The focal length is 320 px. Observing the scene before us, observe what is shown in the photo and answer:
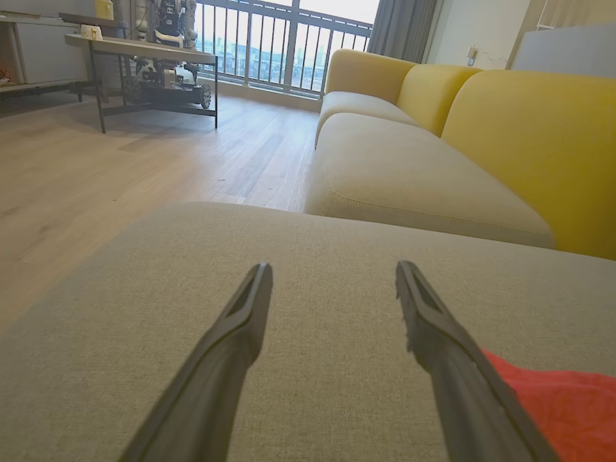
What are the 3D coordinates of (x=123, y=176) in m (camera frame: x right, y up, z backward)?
(-0.783, 0.235, -1.367)

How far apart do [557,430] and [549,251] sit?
384 millimetres

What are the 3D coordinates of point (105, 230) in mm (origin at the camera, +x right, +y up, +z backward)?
(-640, 2, -1026)

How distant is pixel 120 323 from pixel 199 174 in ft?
4.364

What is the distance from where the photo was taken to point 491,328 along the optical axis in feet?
0.927

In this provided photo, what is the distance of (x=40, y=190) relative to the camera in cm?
117.6

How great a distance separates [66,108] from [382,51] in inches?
111.63

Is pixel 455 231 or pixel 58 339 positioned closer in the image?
pixel 58 339

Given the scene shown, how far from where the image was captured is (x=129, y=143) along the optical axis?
1724 millimetres

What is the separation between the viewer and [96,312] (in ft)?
0.882

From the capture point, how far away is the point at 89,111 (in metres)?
2.143

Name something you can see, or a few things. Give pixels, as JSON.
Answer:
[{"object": "window", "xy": [339, 13]}]

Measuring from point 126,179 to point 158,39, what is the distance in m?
1.648

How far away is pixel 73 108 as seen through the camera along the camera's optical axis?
85.00 inches

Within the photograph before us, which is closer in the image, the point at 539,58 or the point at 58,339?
the point at 58,339

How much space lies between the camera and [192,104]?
2.558 m

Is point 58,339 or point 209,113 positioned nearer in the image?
point 58,339

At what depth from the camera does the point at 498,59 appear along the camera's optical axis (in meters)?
1.632
